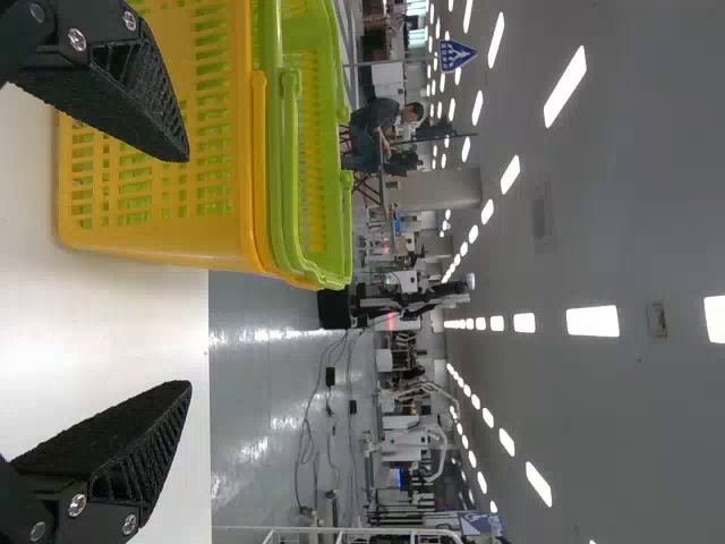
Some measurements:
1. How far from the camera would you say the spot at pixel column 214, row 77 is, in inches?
13.0 inches
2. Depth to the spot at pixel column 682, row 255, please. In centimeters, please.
285.7 centimeters
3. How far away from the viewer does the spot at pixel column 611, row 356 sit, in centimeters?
390.7 centimeters
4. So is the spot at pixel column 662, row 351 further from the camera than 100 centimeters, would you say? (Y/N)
Y
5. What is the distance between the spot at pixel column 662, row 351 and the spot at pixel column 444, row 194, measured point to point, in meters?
4.485 meters
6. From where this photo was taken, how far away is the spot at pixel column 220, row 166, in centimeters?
32.2 centimeters
